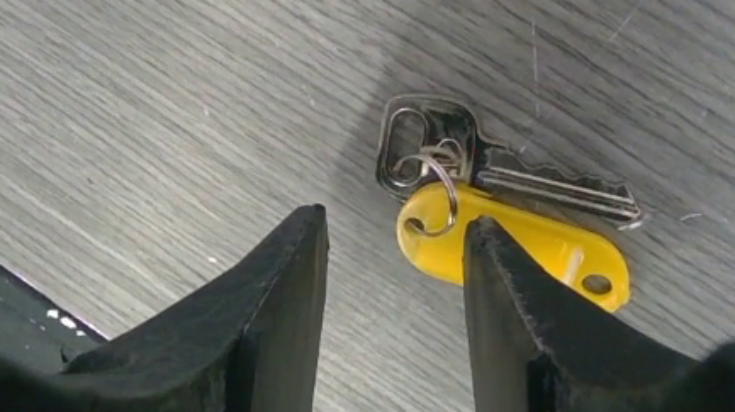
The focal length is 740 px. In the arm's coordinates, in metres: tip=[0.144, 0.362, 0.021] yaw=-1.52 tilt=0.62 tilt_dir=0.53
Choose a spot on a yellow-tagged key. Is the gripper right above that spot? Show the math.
Yellow-tagged key: at (572, 251)
Spot straight below the gripper: (402, 218)
Error right in the image ≈ 0.035 m
Error up in the image ≈ -0.002 m
Image right, in the arm's axes = (cos(yaw), sin(yaw)) = (cos(-1.52), sin(-1.52)) = (0.051, -0.999)
Image up, in the arm's axes = (-sin(yaw), cos(yaw)) = (0.999, 0.051)
Move = error right × image right + error up × image up = 0.035 × (0.051, -0.999) + (-0.002) × (0.999, 0.051) = (0.000, -0.035) m
Target = tip + move = (0.144, 0.362) + (0.000, -0.035) = (0.144, 0.327) m
Distance to move = √(0.000² + (-0.035)²) = 0.035 m
Lined up (within 0.02 m)? 0.035 ≥ 0.02, so no
